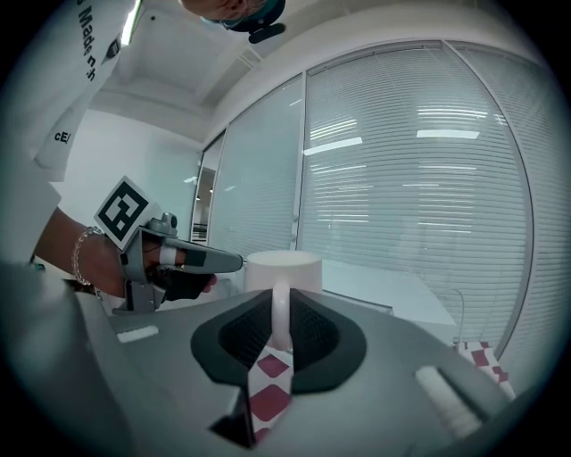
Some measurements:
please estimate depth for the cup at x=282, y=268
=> around 11.1 cm
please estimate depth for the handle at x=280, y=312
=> around 9.7 cm
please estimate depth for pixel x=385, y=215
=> around 46.8 cm
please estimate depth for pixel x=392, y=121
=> around 43.1 cm
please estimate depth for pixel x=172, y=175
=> around 191.1 cm
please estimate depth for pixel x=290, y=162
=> around 79.2 cm
